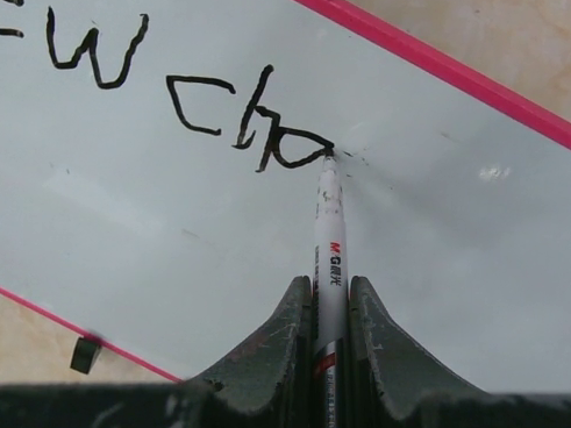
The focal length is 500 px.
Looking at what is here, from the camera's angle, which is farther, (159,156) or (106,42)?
(159,156)

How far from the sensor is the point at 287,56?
164 millimetres

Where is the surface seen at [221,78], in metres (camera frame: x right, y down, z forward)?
(-0.022, -0.047, 0.180)

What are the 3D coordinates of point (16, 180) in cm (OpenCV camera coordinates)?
(-13.3, -1.6, 26.8)

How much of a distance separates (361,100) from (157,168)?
9.9 cm

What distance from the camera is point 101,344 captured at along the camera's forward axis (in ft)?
1.162

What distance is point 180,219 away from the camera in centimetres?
23.8

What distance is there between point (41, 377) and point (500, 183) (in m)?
0.355

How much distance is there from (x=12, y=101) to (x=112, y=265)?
0.317ft

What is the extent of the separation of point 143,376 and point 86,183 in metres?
0.185

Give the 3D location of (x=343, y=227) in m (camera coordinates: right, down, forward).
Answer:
(0.018, 0.004, 0.151)

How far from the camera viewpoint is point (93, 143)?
0.228 m

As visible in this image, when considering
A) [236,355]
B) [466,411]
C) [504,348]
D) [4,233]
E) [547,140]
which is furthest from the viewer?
[4,233]

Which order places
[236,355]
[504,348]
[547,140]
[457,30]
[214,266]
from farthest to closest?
[457,30] → [214,266] → [504,348] → [547,140] → [236,355]

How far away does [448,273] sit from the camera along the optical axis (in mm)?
195

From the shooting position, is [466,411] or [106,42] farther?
[106,42]

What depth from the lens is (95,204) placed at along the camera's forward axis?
0.255 meters

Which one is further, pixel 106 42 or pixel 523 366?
pixel 523 366

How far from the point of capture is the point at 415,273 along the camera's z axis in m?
0.202

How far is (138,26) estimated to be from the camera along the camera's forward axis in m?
0.180

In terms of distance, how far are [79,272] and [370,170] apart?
0.198m

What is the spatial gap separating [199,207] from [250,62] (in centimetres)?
7.8

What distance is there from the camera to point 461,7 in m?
0.367
